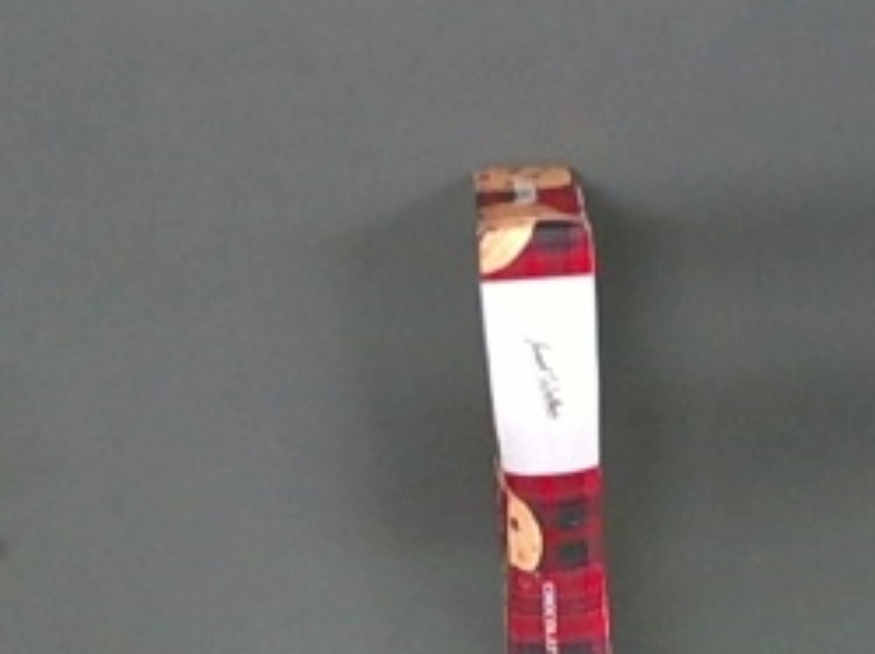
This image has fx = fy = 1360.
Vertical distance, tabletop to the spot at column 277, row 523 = 0 mm
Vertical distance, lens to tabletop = 533 mm
